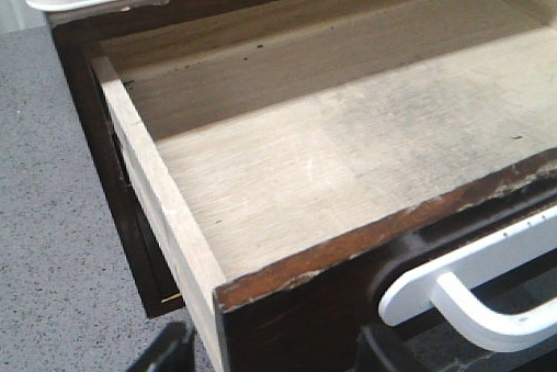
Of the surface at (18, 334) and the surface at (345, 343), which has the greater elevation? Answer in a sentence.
It's the surface at (345, 343).
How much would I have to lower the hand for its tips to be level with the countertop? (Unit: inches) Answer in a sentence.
I'd estimate 8.0 in.
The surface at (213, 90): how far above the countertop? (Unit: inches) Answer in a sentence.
It's 4.9 in up.
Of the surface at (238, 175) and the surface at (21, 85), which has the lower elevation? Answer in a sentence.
The surface at (21, 85) is lower.
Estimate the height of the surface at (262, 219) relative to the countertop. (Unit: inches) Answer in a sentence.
It's 4.3 in up.
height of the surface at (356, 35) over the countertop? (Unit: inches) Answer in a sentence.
Its height is 4.9 in.
